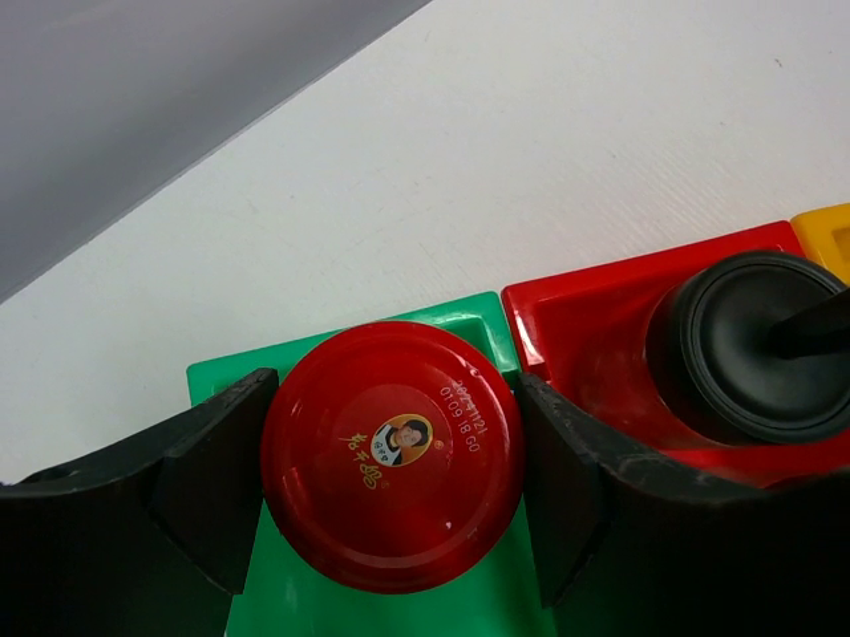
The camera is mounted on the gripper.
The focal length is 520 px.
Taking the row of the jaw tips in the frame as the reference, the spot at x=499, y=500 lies below it.
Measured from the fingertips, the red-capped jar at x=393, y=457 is 4 cm away.
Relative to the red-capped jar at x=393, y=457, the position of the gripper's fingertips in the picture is higher.
